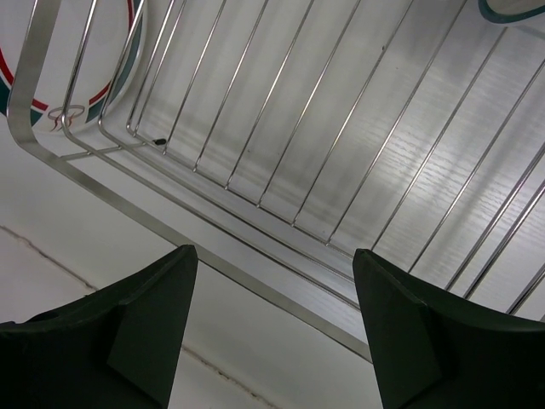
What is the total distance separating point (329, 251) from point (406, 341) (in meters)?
0.18

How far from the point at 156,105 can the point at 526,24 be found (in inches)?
11.18

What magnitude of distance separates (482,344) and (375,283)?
0.195 ft

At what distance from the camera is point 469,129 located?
0.24 metres

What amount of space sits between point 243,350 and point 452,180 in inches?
8.99

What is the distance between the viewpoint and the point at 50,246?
1.128 feet

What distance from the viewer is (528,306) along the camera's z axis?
0.24 m

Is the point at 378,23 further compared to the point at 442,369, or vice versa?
the point at 378,23

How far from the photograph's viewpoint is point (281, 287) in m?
0.29

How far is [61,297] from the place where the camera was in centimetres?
34.6

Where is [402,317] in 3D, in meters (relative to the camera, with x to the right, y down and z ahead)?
(0.035, 0.030, 0.093)

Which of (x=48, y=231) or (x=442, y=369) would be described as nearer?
(x=442, y=369)

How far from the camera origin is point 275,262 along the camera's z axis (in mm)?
286

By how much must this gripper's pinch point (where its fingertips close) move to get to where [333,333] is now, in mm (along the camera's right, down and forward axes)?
(31, 42, 21)

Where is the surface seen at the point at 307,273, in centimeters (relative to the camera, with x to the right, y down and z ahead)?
(2.5, 5.5, 28.1)

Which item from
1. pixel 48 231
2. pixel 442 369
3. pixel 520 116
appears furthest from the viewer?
pixel 48 231

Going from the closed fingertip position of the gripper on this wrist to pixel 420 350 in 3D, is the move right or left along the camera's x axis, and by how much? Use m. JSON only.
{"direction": "right", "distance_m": 0.038}

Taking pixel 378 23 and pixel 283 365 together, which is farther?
pixel 283 365

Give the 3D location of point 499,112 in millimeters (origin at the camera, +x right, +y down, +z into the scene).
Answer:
(155, -68, 232)

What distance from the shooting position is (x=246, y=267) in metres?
0.29

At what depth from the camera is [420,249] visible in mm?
257

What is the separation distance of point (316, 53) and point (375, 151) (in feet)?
0.29

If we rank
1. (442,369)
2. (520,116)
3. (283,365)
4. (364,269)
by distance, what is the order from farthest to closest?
1. (283,365)
2. (520,116)
3. (364,269)
4. (442,369)

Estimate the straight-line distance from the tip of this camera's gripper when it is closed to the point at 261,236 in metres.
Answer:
0.14

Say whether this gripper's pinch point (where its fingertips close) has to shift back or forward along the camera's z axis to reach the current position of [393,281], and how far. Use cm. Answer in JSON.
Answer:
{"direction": "back", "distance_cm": 4.7}

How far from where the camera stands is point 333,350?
28.6 cm
